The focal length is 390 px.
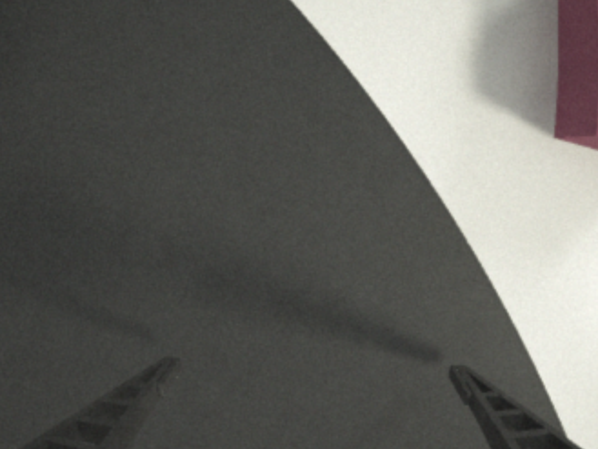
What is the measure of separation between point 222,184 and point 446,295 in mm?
87

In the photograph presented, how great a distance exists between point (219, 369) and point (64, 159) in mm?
105

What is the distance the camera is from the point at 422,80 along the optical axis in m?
0.121

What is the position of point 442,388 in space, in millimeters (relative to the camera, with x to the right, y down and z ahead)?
(56, 63, 136)

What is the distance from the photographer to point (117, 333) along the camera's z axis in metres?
0.148

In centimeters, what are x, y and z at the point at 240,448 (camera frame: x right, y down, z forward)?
(-2.6, 9.6, 15.0)

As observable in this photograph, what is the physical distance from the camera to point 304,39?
123 millimetres

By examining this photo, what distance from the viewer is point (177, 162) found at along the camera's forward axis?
13.4cm

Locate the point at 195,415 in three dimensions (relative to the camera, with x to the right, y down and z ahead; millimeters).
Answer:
(-45, 80, 150)

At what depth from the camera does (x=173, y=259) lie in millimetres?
140

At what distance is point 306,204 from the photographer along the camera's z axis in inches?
5.17

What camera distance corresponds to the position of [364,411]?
0.141 meters

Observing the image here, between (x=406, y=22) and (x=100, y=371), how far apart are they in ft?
0.606

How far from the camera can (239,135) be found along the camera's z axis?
0.427ft

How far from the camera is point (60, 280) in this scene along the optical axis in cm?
14.7
